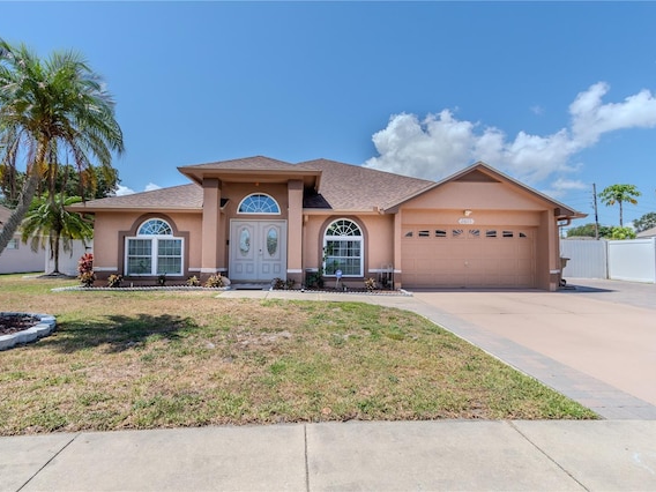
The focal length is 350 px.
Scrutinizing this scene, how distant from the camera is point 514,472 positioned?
2696mm

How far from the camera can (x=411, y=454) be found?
2911 mm

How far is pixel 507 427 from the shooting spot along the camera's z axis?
3.36m

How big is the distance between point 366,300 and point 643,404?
756 cm

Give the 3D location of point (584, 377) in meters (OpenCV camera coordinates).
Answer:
(3.41, 1.74, 4.73)

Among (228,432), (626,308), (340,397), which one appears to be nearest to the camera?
(228,432)

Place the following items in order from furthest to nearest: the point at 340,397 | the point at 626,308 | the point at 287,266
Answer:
the point at 287,266 → the point at 626,308 → the point at 340,397

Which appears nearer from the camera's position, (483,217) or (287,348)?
(287,348)

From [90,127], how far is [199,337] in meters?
5.55

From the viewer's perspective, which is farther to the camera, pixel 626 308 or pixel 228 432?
pixel 626 308

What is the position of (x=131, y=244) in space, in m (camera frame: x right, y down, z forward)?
(-7.94, -0.07, 14.16)

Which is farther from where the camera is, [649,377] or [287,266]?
[287,266]

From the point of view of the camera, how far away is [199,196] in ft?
49.2

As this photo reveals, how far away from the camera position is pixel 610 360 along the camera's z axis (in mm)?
5403

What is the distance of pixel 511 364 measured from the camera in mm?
5156

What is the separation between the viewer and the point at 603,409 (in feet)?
12.4

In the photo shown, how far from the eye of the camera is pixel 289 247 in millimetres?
13486

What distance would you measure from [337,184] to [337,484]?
1517 centimetres

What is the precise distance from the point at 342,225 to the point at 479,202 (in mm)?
5743

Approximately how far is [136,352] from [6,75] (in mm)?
6315

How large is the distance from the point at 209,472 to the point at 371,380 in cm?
225

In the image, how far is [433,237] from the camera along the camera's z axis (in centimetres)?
1507

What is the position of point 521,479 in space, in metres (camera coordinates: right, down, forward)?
(1.43, 1.73, 2.62)
